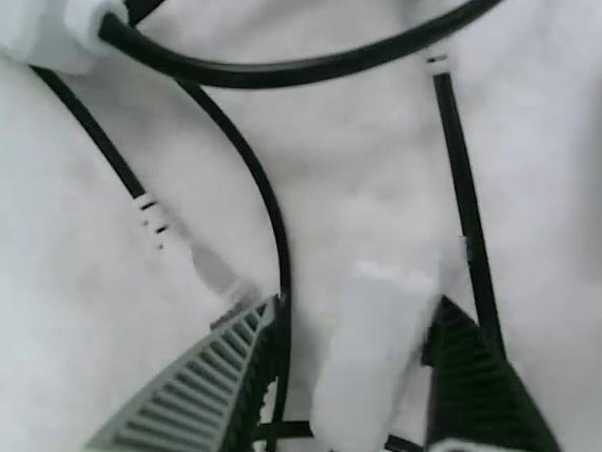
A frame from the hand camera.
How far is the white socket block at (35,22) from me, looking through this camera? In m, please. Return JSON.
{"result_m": 0.102}
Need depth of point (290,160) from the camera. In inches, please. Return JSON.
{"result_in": 5.0}
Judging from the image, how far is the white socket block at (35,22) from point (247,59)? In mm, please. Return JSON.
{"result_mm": 48}
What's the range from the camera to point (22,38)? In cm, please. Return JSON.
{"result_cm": 10.2}
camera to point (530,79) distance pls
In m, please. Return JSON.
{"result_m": 0.111}
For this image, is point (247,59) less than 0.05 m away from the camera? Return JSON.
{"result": false}
